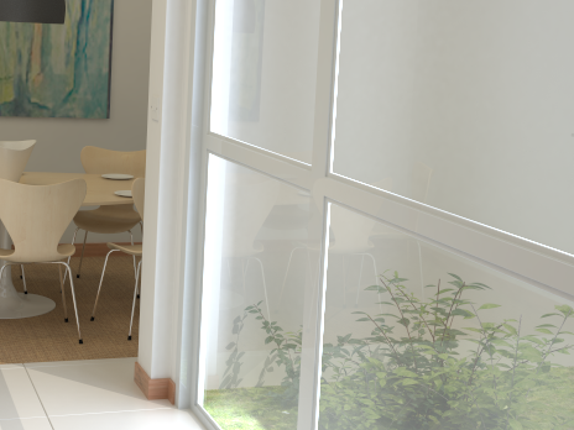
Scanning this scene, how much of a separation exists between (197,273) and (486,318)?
7.79 ft

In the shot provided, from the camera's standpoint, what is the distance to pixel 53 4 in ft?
20.2

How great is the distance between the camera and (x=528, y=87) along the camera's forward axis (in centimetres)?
251

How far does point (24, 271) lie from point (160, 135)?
296cm

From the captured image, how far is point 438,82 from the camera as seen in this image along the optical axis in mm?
2894

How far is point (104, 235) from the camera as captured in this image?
8120 millimetres

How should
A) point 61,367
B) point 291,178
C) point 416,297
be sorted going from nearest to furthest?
point 416,297 < point 291,178 < point 61,367

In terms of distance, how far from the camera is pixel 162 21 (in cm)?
488

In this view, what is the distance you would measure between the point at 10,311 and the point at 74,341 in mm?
687

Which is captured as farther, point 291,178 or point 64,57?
point 64,57

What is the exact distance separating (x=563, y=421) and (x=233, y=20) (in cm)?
251

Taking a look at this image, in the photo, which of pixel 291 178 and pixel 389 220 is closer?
pixel 389 220

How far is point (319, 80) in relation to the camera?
11.8ft

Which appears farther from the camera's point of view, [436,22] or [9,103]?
[9,103]

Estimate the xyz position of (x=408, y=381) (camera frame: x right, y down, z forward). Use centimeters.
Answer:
(33, 46, 308)

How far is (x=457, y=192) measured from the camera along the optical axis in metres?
2.82

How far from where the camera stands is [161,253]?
5015 mm

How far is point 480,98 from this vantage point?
8.87 ft

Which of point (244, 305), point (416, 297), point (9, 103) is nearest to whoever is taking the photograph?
point (416, 297)

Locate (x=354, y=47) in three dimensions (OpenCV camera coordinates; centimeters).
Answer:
(21, -52, 337)

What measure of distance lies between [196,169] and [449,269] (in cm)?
217

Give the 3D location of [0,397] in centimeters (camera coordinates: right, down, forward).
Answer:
(-131, 83, 502)

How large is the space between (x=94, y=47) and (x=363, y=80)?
4854 mm
